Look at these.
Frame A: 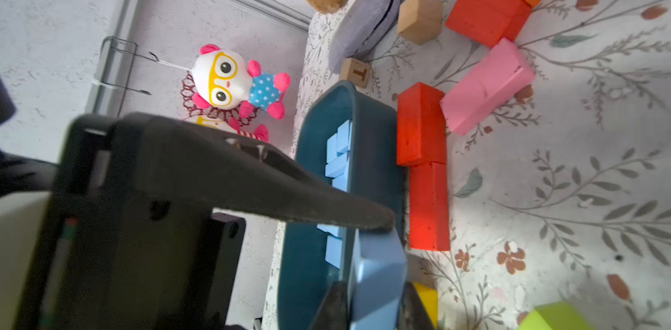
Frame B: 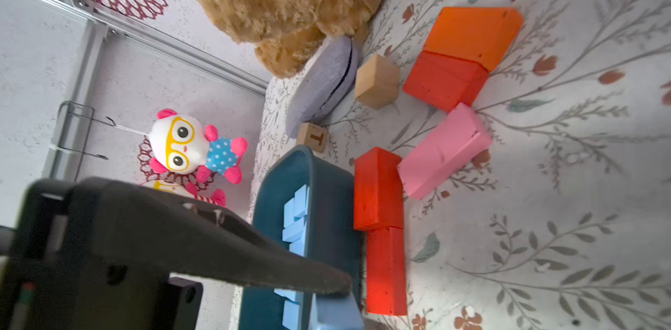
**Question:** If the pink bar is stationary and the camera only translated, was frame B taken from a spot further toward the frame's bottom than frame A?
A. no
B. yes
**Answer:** A

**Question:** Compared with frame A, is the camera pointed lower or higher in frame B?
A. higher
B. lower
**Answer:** A

